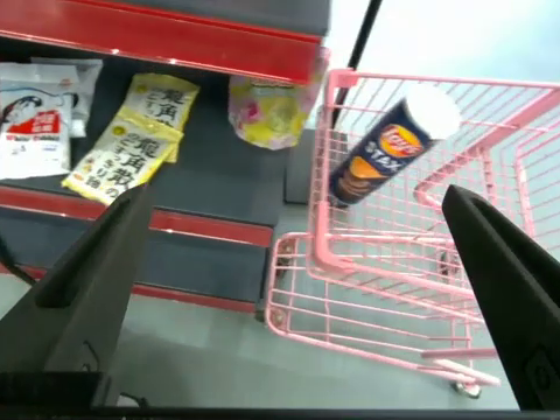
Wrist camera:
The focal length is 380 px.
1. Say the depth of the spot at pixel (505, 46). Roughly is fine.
183 centimetres
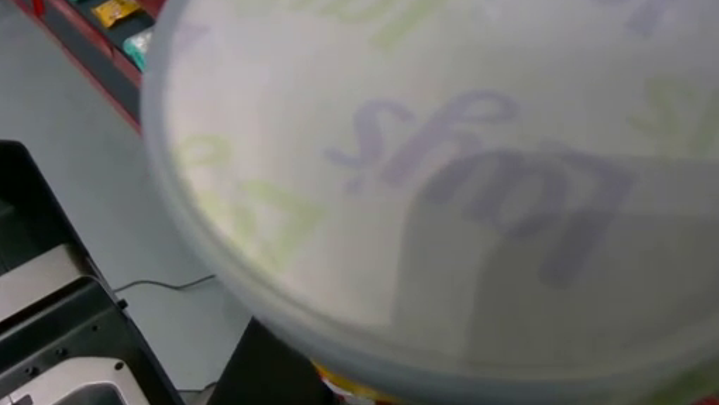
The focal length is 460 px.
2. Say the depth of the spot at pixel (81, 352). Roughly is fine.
42 centimetres
